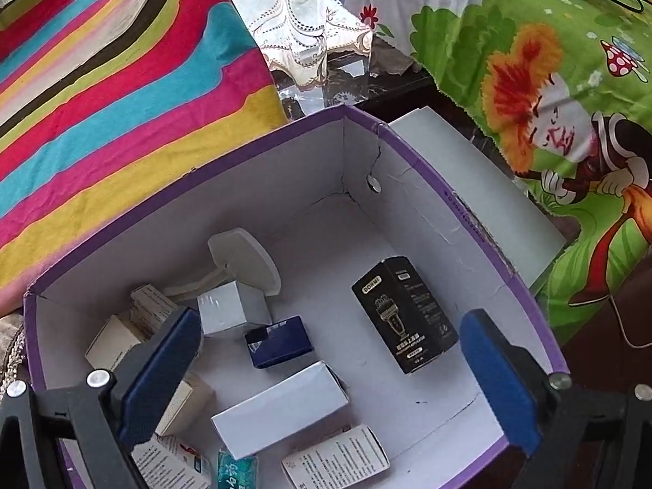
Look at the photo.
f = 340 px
Q1. Compute the norm of the vector from the purple box at (480,237) to the black box at (405,314). Measure in mm. No need to be exact.
A1. 85

Q2. I'd like to know the width of the black box at (405,314). Measure in mm. No need to be exact.
A2. 50

Q3. what depth is the purple box at (480,237) at
Measure in mm. No need to be exact.
A3. 190

